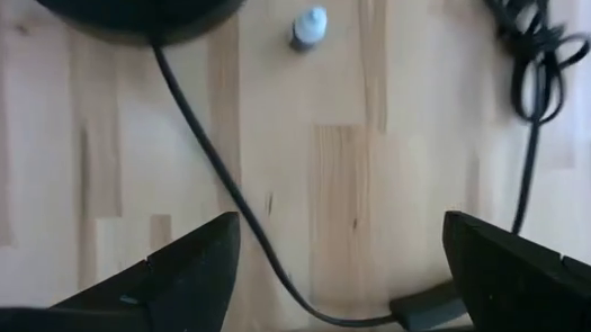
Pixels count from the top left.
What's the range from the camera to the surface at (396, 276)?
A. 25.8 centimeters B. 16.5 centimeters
A. 25.8 centimeters
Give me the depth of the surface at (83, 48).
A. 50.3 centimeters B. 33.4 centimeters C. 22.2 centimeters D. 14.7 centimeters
C. 22.2 centimeters
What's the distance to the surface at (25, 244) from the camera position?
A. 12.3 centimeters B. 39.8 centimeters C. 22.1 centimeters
C. 22.1 centimeters
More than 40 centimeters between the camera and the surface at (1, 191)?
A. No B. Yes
A. No
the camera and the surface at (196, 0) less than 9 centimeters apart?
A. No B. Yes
A. No
